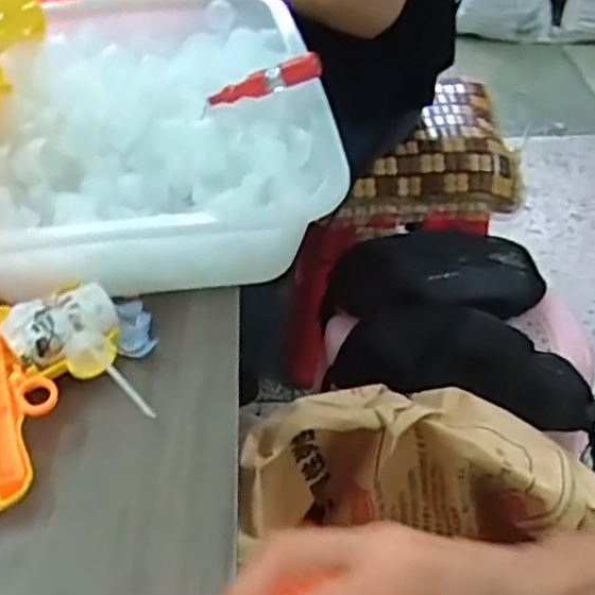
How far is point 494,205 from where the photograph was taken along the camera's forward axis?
1.09 metres

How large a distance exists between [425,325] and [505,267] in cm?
13.5

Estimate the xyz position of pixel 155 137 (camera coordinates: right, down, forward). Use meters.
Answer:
(-0.105, -0.118, 0.539)

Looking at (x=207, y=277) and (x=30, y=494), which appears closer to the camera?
(x=30, y=494)

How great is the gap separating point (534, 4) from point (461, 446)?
1.91 metres

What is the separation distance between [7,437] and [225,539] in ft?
0.47

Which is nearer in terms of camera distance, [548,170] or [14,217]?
[14,217]

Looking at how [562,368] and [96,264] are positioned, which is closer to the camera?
[96,264]

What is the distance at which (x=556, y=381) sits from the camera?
788mm

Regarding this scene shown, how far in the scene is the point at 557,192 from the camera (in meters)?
1.76

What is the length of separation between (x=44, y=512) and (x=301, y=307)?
943 mm

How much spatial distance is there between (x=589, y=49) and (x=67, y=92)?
1995 mm

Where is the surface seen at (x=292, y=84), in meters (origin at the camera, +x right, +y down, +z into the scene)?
(-0.004, -0.158, 0.549)

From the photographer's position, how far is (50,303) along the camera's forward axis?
486 millimetres

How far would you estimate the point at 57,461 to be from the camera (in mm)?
423

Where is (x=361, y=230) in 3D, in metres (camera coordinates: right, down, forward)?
(0.096, -0.101, 1.116)

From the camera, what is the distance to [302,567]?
0.958 ft

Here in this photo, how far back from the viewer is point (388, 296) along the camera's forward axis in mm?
915

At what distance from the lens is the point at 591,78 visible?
2.18 meters

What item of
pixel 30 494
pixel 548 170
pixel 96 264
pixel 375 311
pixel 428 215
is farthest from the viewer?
pixel 548 170

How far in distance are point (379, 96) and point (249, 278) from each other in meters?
0.62

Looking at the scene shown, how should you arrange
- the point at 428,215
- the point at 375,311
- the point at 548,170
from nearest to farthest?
the point at 375,311 → the point at 428,215 → the point at 548,170

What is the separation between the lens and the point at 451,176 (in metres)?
1.09
